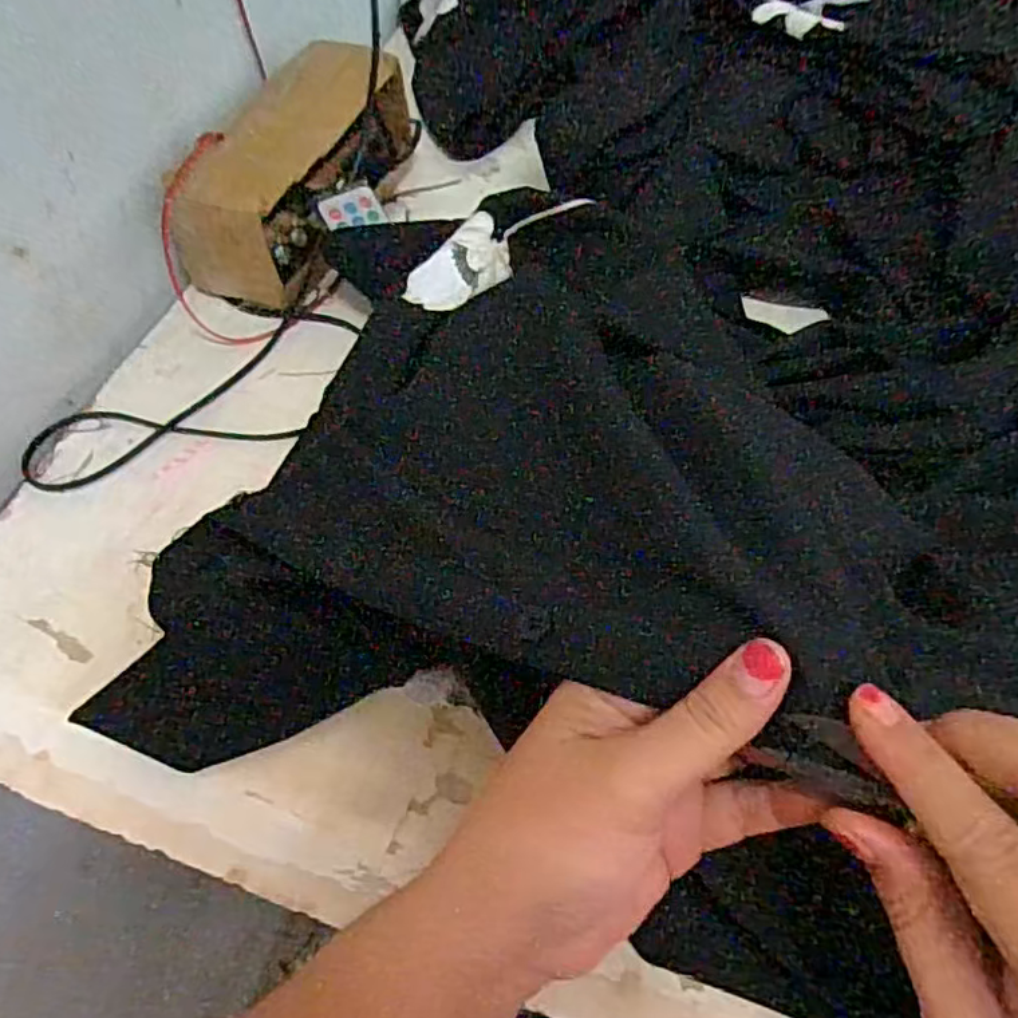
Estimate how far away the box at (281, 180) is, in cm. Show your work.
Edge pixels: (386, 54), (206, 294)
Real size: about 19.6 cm
Apparent size = sqrt((386 - 206)^2 + (294 - 54)^2) = 300 px
Focal length: about 770 px
Depth = focal length * real size / apparent size = 770 * 19.6 / 300 = 50.3 cm
